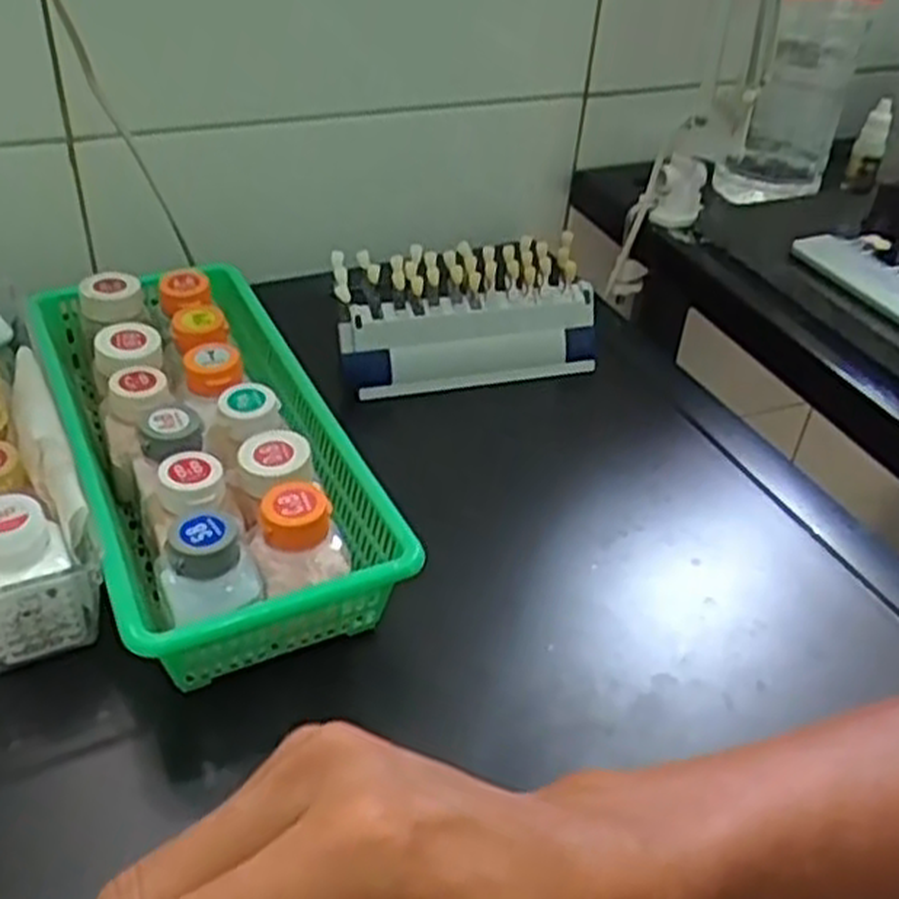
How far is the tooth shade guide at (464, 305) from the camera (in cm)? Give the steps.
Opposite edges: (338, 326), (595, 305)
Actual size ≈ 17.2 cm
Size in pixels = √((595 − 338)² + (326 − 305)²) = 258 px
Focal length ≈ 930 px
Distance from the camera = focal length × actual size ÷ size in pixels = 930 × 17.2 ÷ 258 = 62.0 cm
